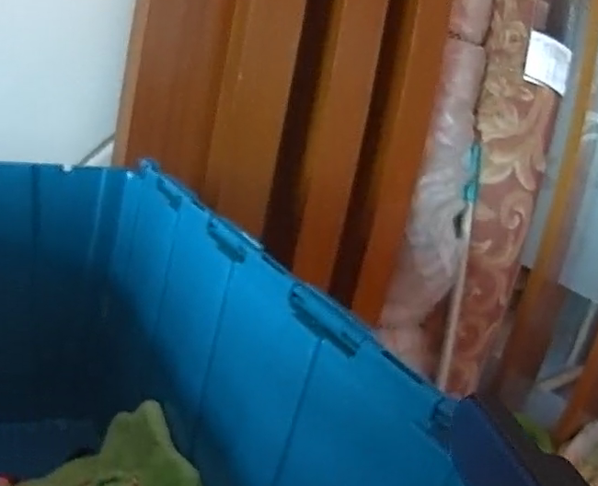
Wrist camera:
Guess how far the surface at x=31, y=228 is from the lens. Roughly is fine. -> roughly 20 inches
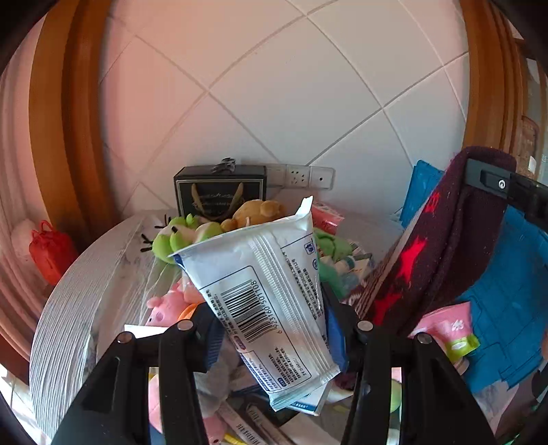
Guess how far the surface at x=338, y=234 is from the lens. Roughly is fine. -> roughly 25 inches
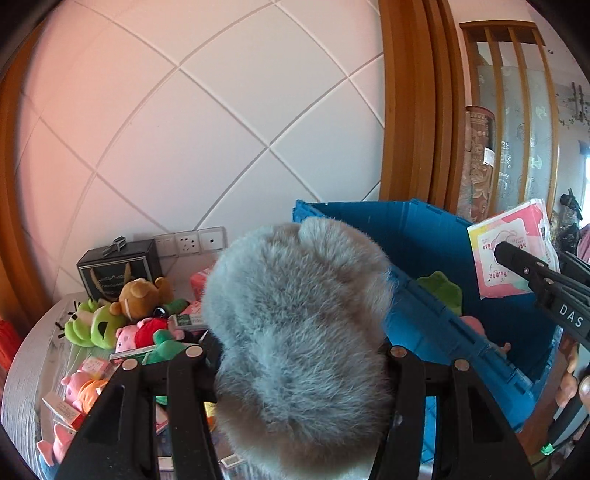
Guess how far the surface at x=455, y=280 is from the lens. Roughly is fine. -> roughly 19 inches
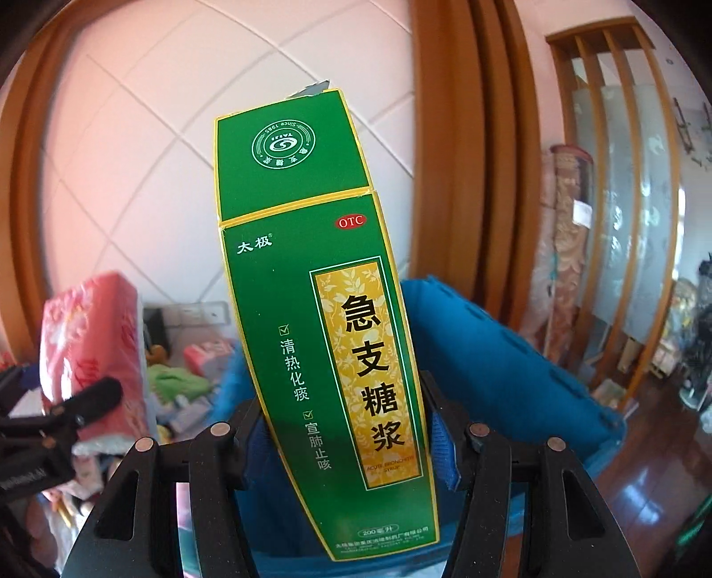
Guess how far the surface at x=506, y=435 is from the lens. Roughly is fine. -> roughly 13 inches
